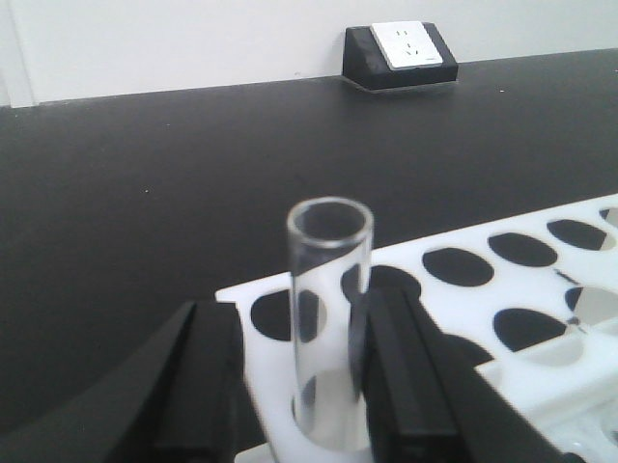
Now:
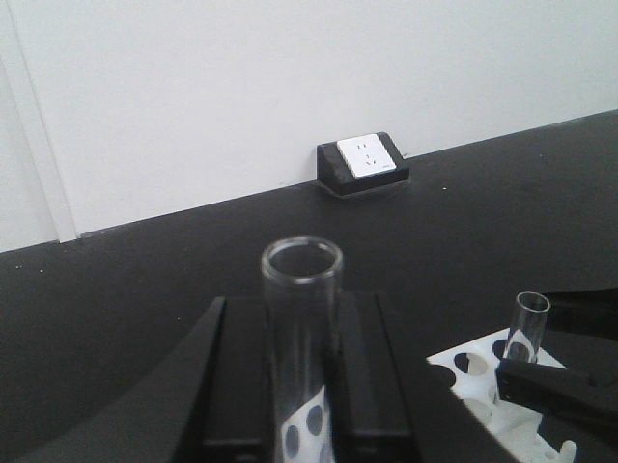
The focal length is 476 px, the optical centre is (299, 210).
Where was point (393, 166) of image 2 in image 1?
[439, 60]
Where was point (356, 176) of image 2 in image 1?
[393, 66]
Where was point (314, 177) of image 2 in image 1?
[338, 70]
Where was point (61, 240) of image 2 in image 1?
[13, 105]
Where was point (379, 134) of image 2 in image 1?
[424, 23]
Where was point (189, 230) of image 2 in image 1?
[177, 108]
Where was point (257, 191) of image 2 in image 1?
[266, 80]
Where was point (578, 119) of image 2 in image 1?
out of view
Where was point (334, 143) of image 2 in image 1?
[368, 26]
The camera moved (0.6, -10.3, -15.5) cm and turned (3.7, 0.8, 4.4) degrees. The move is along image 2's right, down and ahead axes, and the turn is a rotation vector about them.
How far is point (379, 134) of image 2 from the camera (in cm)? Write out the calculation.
In image 1: (424, 23)
Lens distortion: small
Corrected for the turn = (424, 23) rotated by (-3.7, -0.8, -4.4) degrees = (401, 50)
Disparity in y = 50 - 134 = -84 px
Pixels from centre = 50 - 210 = -160 px
Depth = (focal length * move down - pixels from centre * move ahead) / disparity = (476 * (-10.3) - (-160) * (-15.5)) / (-84) = (-4902.8 - 2480) / (-84) = -7382.8 / (-84) = 87.9 cm
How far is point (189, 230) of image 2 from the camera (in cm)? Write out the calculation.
In image 1: (177, 108)
Lens distortion: small
Corrected for the turn = (177, 108) rotated by (-3.7, -0.8, -4.4) degrees = (165, 149)
Disparity in y = 149 - 230 = -81 px
Pixels from centre = 149 - 210 = -61 px
Depth = (focal length * move down - pixels from centre * move ahead) / disparity = (476 * (-10.3) - (-61) * (-15.5)) / (-81) = (-4902.8 - 945.5) / (-81) = -5848.3 / (-81) = 72.2 cm
